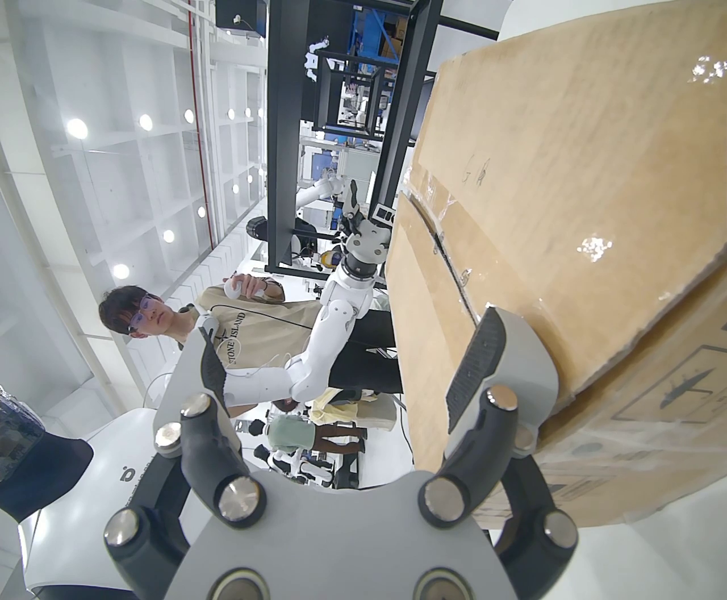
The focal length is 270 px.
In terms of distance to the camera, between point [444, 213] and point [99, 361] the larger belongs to point [99, 361].
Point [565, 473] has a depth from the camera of 106 mm.
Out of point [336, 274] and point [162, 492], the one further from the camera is point [336, 274].
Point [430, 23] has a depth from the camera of 560 mm.
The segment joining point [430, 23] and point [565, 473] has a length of 824 mm.
